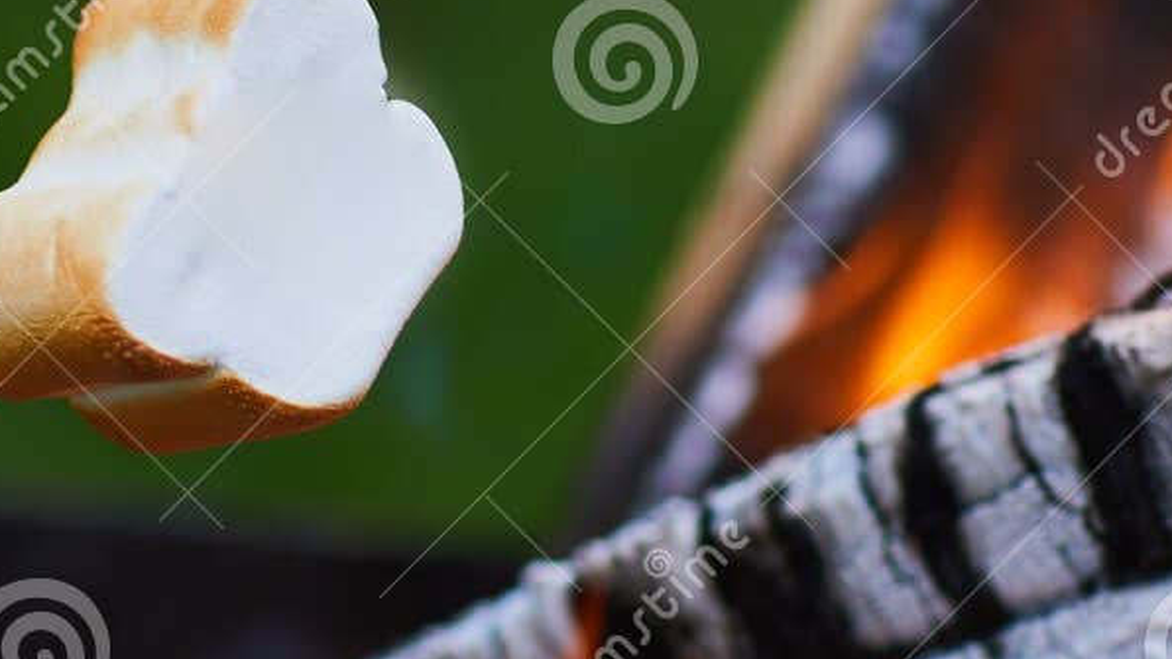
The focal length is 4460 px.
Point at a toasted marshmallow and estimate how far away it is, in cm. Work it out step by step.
Location: (207, 215)
Endpoints: (32, 392), (372, 8)
Size in pixels = √((372 - 32)² + (392 - 8)²) = 513 px
Real size ≈ 3.9 cm
Distance from the camera = focal length · real size / size in pixels = 4460 · 3.9 / 513 = 33.9 cm
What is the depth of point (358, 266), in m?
0.345
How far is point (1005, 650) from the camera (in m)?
0.364
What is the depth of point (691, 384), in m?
0.467
